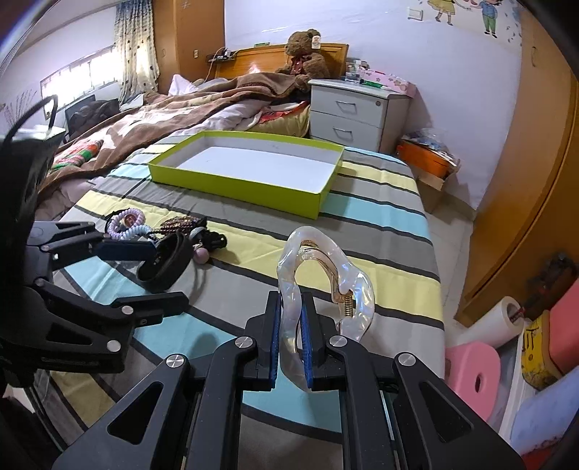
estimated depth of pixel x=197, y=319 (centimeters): 16
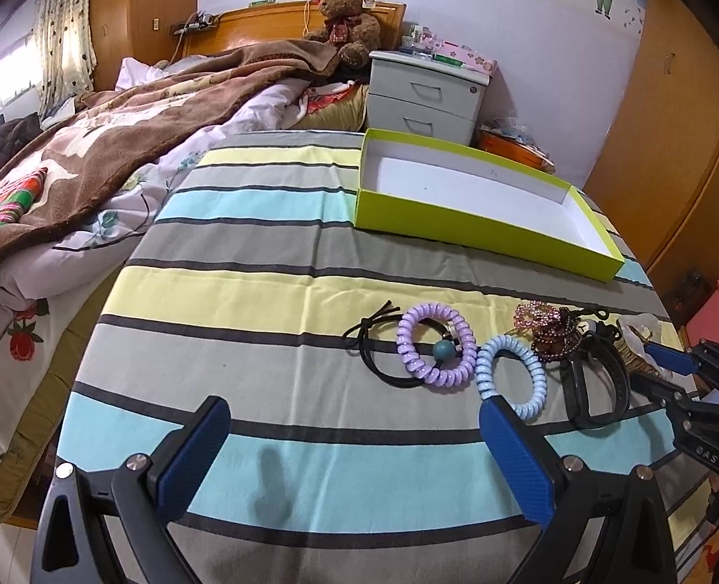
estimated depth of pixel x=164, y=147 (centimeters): 42
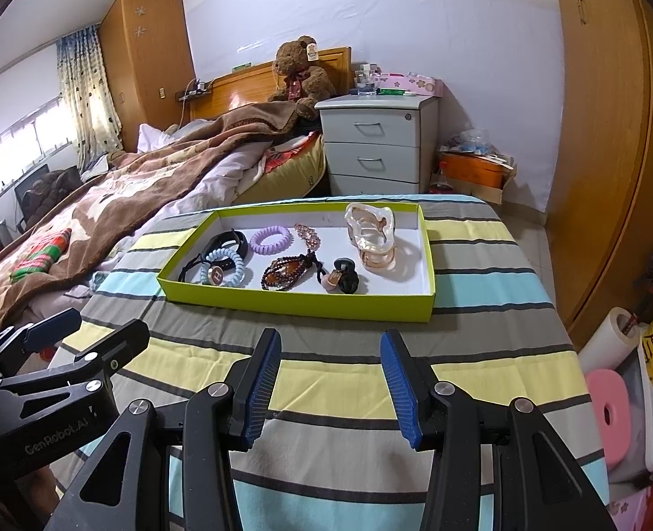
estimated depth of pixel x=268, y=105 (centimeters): 108
